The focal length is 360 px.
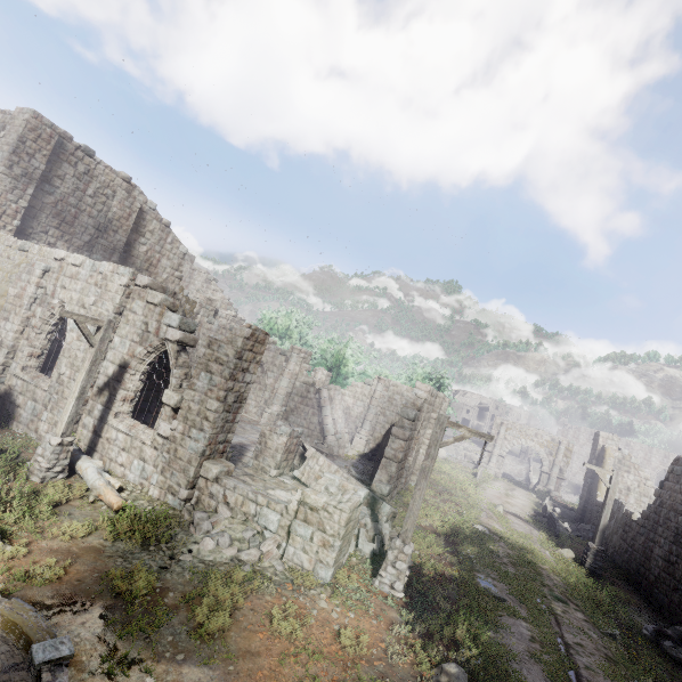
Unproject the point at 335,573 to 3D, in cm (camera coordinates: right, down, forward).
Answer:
(-12, 599, 924)

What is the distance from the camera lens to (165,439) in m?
11.5

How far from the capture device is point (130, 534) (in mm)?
8189

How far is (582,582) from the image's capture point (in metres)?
13.6

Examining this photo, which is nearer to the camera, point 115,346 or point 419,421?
point 115,346

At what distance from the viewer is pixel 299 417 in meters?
25.5

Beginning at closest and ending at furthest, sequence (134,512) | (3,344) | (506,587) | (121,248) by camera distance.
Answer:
(134,512), (506,587), (3,344), (121,248)

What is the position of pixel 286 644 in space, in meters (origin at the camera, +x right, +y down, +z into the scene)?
(-0.98, 5.55, 6.52)

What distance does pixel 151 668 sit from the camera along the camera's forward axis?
5215mm

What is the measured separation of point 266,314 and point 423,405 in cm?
2752

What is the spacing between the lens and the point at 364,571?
993cm

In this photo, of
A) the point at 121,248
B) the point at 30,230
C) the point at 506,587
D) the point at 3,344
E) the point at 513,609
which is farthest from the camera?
the point at 121,248

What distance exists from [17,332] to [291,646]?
1535 cm

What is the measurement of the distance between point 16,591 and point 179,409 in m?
5.52

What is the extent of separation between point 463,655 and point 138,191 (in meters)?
26.9

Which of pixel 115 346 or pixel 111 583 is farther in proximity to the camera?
pixel 115 346

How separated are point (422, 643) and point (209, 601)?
4547mm

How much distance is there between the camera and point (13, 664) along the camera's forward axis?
15.0 feet

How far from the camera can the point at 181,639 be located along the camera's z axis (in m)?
5.97

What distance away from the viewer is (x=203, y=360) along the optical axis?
1129cm

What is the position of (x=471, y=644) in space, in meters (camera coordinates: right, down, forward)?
(2.80, 6.52, 7.56)

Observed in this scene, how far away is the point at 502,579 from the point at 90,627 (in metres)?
11.9

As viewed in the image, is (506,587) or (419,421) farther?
(419,421)
